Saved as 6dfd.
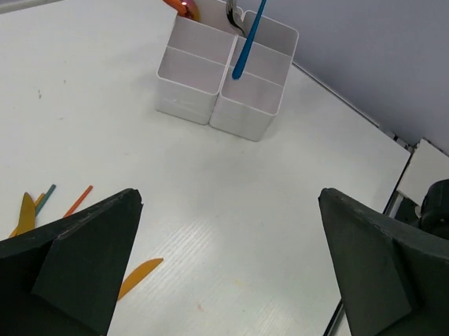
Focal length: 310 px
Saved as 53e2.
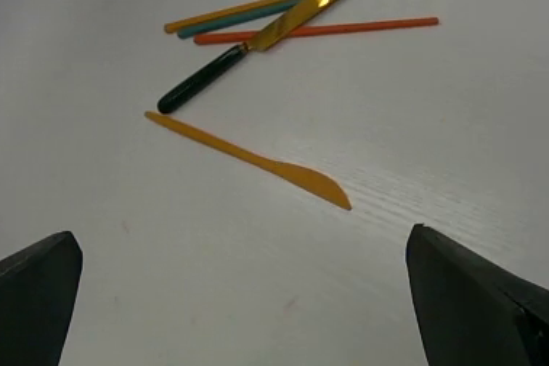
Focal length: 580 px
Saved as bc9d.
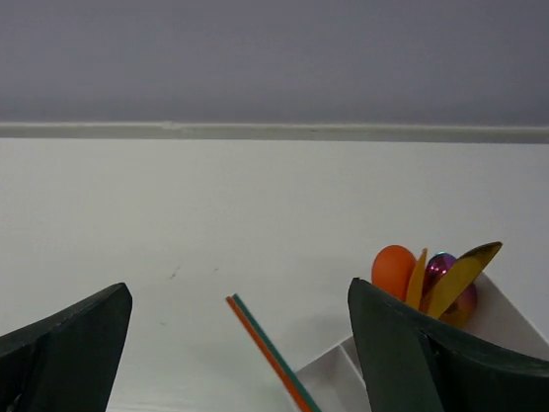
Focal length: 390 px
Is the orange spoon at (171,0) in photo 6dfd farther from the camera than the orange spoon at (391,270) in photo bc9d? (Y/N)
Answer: Y
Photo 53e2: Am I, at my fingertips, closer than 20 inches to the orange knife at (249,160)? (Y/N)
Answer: Y
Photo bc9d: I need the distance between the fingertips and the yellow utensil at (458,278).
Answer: 5.8 inches
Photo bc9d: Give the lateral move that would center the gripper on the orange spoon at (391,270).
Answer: right by 3.6 inches
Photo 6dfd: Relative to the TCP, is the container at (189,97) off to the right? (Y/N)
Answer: N
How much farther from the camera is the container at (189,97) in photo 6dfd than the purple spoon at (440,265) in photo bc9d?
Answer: 8.2 inches
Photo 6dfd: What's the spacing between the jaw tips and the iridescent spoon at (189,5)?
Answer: 16.3 inches
